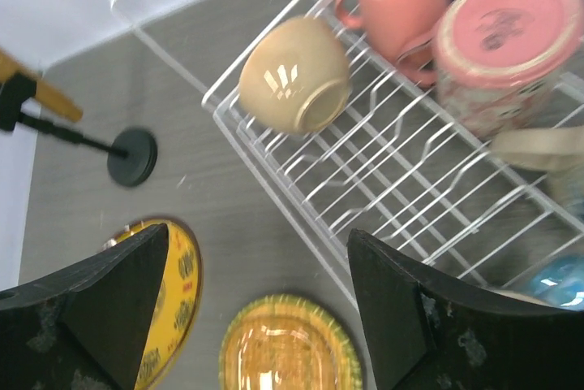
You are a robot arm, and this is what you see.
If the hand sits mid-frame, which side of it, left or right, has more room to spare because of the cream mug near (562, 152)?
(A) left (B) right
A
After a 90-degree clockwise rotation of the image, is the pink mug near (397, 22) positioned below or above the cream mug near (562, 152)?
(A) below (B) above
B
